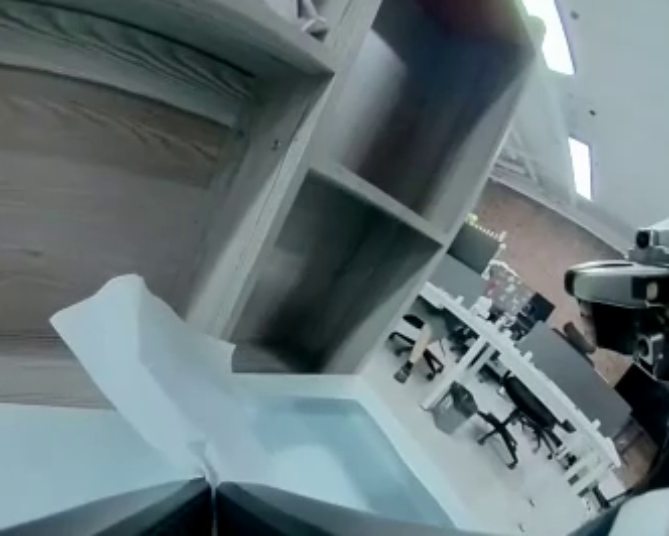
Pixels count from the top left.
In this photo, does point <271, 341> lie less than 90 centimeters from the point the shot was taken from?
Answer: Yes.
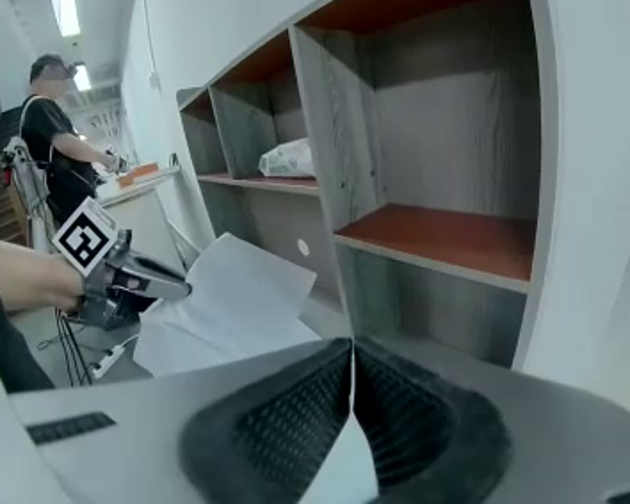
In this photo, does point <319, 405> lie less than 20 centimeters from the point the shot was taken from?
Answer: Yes.
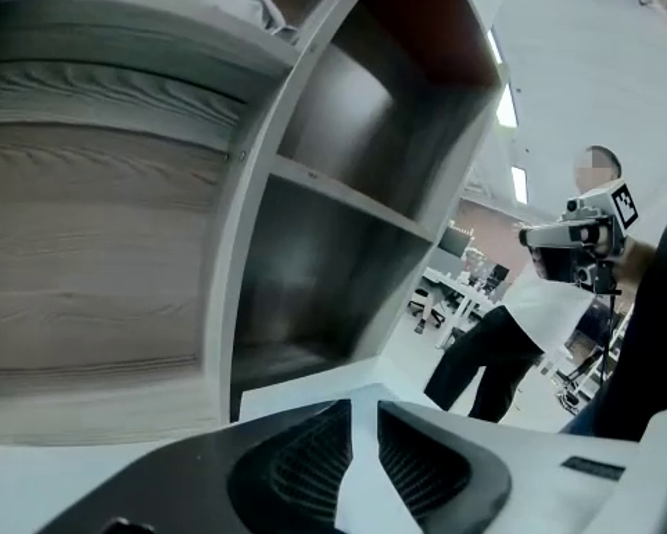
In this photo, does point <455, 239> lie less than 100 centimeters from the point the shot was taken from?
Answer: No.
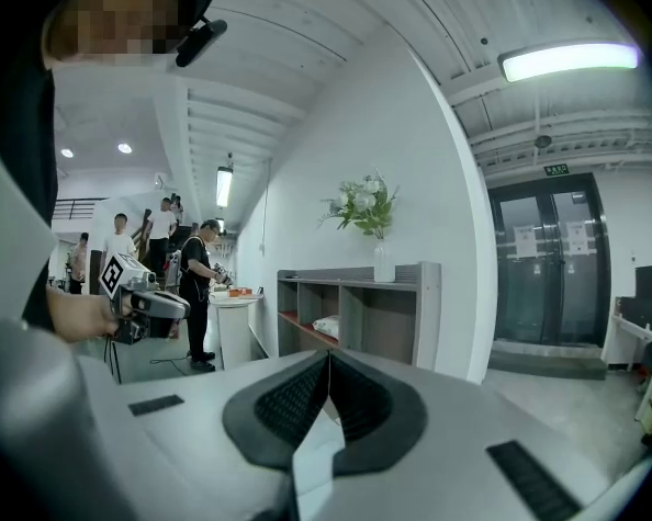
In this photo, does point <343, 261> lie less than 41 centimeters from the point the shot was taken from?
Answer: No.
